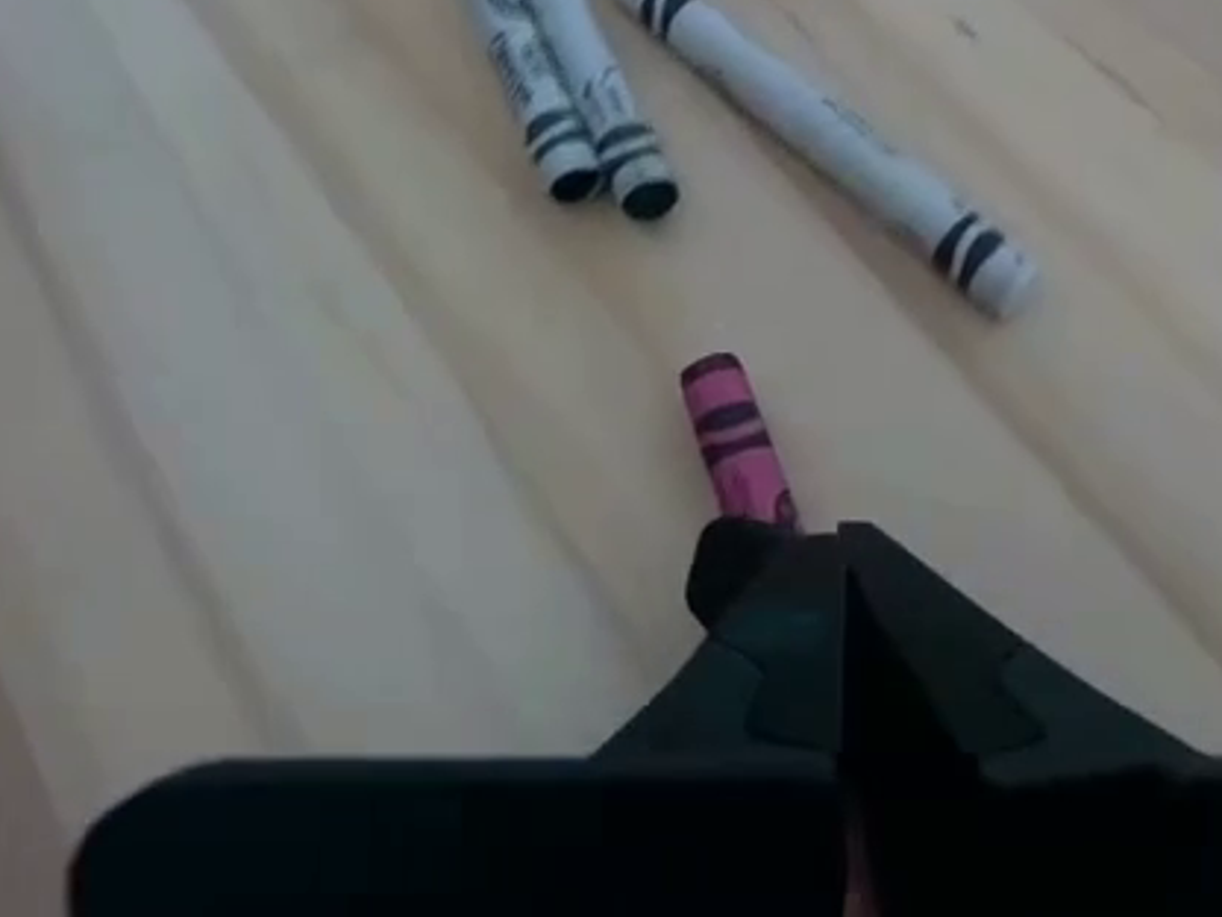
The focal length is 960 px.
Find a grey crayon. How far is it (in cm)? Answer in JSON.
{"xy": [635, 168], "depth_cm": 13.2}
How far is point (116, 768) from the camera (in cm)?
10.6
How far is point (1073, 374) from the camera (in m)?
0.13
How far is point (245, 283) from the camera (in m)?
0.13
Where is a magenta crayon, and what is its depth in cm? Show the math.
Pixel: (721, 401)
Endpoints: (707, 356), (761, 518)
Size in pixels = sqrt((761 - 707)^2 + (518 - 356)^2) = 171 px
Actual size ≈ 2.2 cm
Distance = focal length * actual size / size in pixels = 960 * 2.2 / 171 = 12.4 cm
